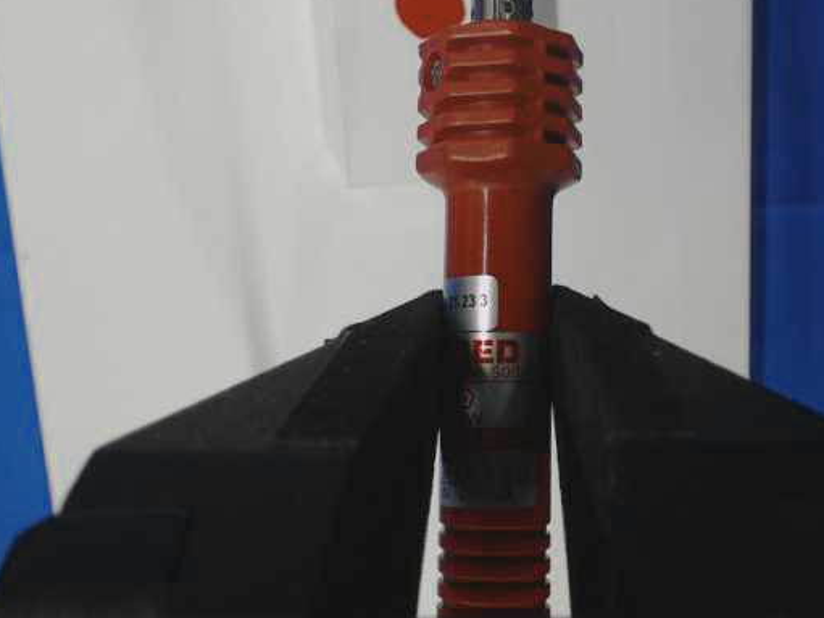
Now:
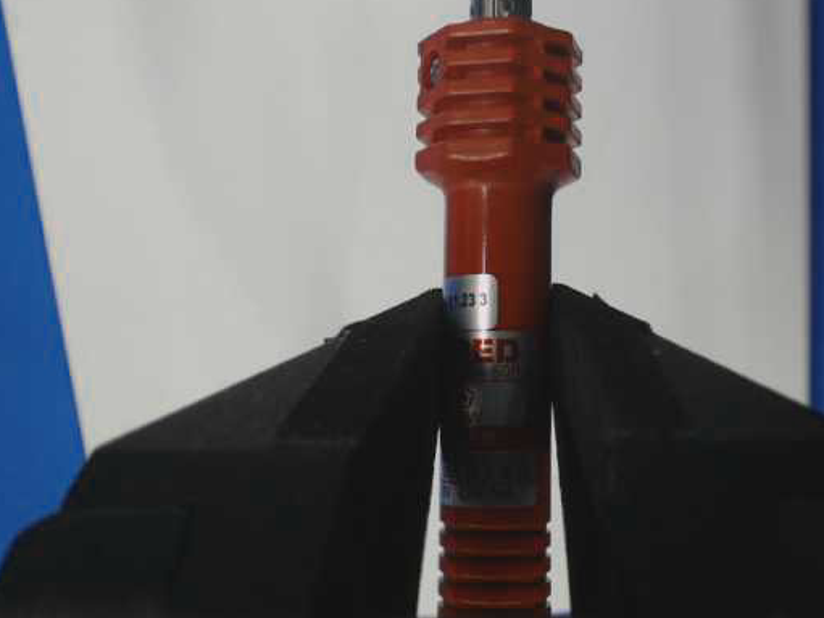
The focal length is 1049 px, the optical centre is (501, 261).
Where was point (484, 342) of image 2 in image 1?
moved
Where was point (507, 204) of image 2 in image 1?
moved
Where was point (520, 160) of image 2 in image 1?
moved
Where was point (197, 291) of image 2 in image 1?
hidden
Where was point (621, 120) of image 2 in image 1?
hidden
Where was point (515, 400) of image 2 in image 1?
moved
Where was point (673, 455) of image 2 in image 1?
on the gripper
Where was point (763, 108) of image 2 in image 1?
[713, 311]
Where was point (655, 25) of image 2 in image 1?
[615, 238]
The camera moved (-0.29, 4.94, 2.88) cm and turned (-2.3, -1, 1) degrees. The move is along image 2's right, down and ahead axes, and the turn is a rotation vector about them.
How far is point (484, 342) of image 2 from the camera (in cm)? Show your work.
Match in image 1: it moved, so can't triangulate
Depth by eye: about 15.1 cm
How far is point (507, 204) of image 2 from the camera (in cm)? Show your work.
Match in image 1: it moved, so can't triangulate
Depth by eye: about 15.3 cm
